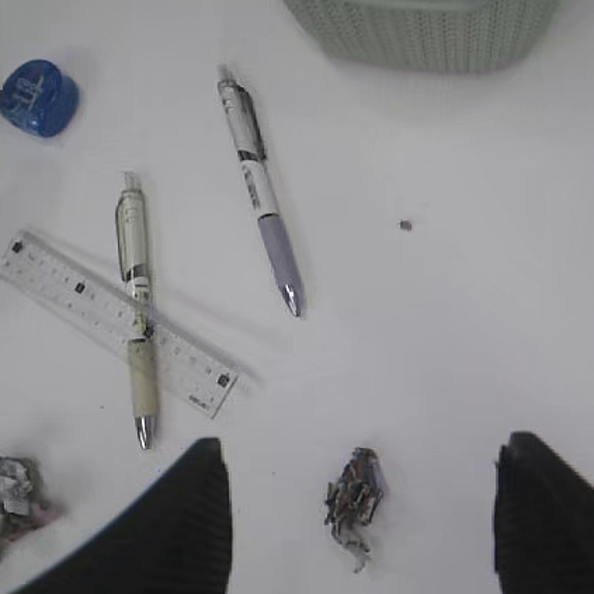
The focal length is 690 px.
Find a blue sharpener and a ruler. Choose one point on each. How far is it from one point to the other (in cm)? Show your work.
Blue sharpener: at (35, 99), depth ≈ 38.4 cm
Ruler: at (195, 372), depth ≈ 33.7 cm
Gap in the image plane ≈ 17.8 cm
Depth gap = 38.4 − 33.7 = 4.7 cm
Total distance = √(gap in the image plane² + depth gap²) = √(17.8² + 4.7²) = 18.4 cm
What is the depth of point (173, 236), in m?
0.37
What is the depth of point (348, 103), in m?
0.37
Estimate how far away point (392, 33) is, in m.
0.32
